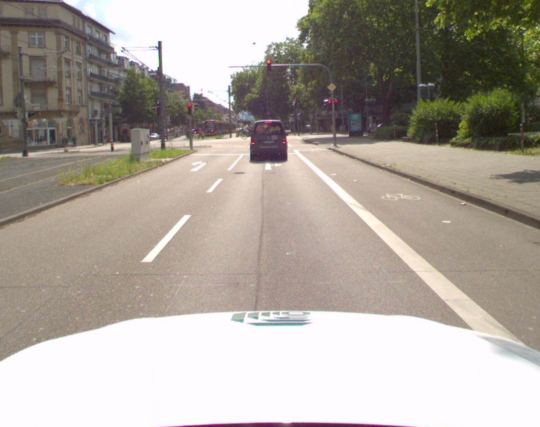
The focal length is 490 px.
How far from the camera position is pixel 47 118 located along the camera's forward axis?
2360 inches

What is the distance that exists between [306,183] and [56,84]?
56.6 meters

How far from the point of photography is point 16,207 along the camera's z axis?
9386mm

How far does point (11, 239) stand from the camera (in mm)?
6983

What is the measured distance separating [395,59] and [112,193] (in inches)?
1615

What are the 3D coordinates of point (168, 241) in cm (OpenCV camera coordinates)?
(-140, 34, 680)

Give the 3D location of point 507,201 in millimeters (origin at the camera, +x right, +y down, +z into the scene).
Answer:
(4187, -245, 8767)

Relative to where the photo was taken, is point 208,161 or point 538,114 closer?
point 208,161

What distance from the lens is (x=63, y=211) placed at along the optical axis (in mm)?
9383

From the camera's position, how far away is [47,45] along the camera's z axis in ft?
191

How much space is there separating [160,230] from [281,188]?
492cm

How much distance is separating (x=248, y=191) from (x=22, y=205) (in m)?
4.81

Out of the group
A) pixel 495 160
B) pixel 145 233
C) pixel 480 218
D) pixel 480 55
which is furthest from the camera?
pixel 480 55

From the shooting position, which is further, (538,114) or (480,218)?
(538,114)

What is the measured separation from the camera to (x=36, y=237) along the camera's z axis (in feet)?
23.2

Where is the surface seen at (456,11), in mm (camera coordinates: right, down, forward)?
(6302, -6703, 15597)

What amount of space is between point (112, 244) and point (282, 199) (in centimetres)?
435

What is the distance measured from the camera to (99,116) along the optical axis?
74668 millimetres

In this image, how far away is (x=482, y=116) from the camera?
2051cm

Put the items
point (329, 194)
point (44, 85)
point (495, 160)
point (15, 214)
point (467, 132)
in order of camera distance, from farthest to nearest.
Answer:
point (44, 85) > point (467, 132) > point (495, 160) > point (329, 194) > point (15, 214)

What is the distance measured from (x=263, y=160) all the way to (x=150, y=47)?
48.8 ft

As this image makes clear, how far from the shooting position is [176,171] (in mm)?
17654

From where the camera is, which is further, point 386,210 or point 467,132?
point 467,132
